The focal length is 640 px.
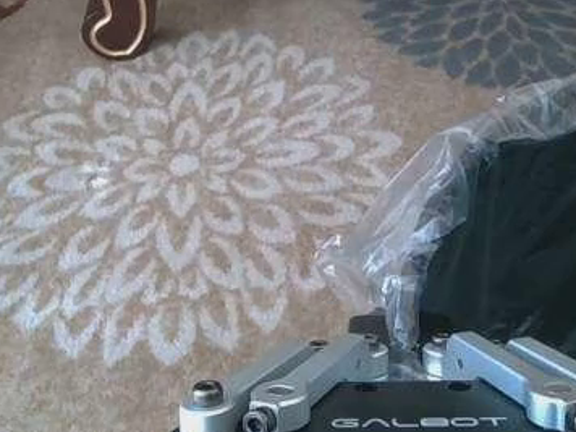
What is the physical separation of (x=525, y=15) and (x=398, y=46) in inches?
7.03

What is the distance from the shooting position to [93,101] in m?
0.764

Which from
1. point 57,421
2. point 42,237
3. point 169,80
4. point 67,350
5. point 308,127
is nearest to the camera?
point 57,421

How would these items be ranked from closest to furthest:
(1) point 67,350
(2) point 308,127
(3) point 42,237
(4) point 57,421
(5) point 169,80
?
(4) point 57,421 < (1) point 67,350 < (3) point 42,237 < (2) point 308,127 < (5) point 169,80

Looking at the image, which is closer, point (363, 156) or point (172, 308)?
point (172, 308)

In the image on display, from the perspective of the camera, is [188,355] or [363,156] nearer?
[188,355]

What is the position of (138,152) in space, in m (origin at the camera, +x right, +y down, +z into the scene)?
(-0.159, -0.068, 0.706)

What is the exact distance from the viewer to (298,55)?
0.780 metres

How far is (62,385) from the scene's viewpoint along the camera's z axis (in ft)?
1.818

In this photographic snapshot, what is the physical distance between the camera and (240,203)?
65.1 centimetres

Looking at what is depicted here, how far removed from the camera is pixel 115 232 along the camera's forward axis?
645mm

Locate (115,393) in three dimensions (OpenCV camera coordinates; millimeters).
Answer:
(-138, 144, 545)

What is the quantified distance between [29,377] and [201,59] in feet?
1.358

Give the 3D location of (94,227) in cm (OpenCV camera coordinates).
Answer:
(-18.7, 1.0, 65.2)

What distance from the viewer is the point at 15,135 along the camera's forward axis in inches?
29.19

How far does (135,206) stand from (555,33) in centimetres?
54.5

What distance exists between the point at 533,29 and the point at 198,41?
426 millimetres

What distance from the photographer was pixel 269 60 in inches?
30.73

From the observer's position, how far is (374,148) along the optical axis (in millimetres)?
677

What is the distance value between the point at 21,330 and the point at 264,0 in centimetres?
51.1

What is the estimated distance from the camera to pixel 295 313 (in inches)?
22.44

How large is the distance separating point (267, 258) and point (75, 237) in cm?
19.1

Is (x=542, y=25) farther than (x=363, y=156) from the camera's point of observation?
Yes
